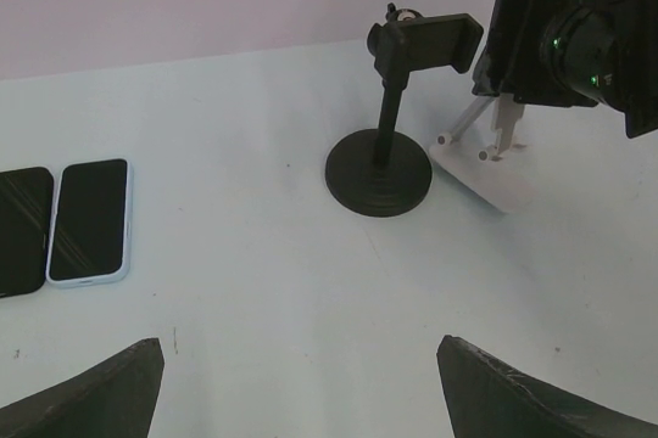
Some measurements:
Prompt: Where the phone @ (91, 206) is the reference, is the small white stand @ (481, 169) right or left of it in the photo?
Response: right

Prompt: Toward the phone in the image: is the light blue case @ (100, 279) moved up or down?
Response: up

Prompt: Measured against the light blue case @ (100, 279), does the small white stand @ (481, 169) sit left or right in the frame?
Response: right

Prompt: Would a 0.6 m advance of the gripper leave its fingertips short of the spot where they're even with the phone? (Y/N)
Response: N

